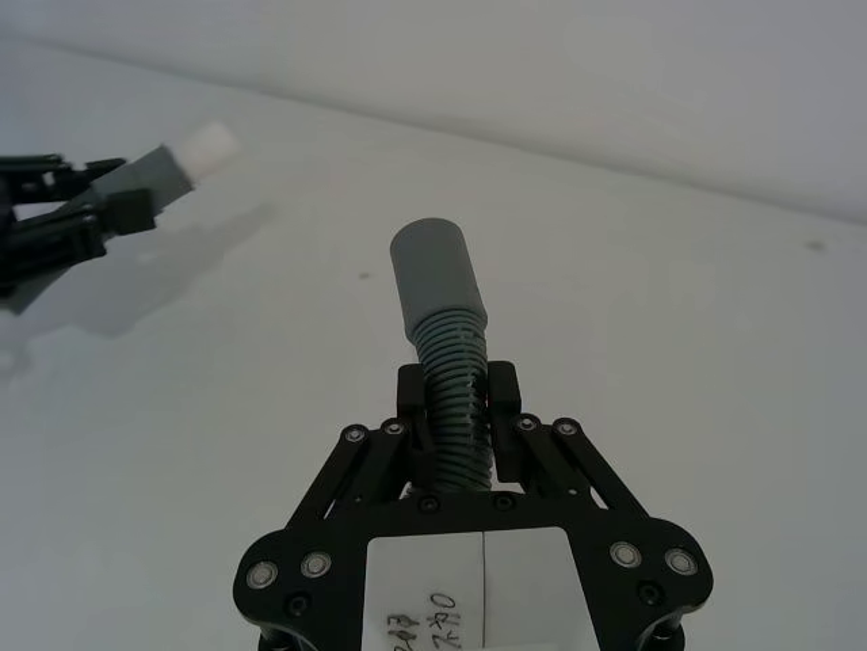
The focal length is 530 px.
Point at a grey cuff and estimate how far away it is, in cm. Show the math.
Pixel: (431, 278)
Edge pixels: (396, 284), (472, 267)
Apparent size = √((472 - 396)² + (284 - 267)²) = 78 px
Actual size ≈ 2.7 cm
Distance from the camera = focal length × actual size / apparent size = 530 × 2.7 / 78 = 18.3 cm
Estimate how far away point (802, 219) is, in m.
0.305
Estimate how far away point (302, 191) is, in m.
0.342
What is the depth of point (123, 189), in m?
0.232
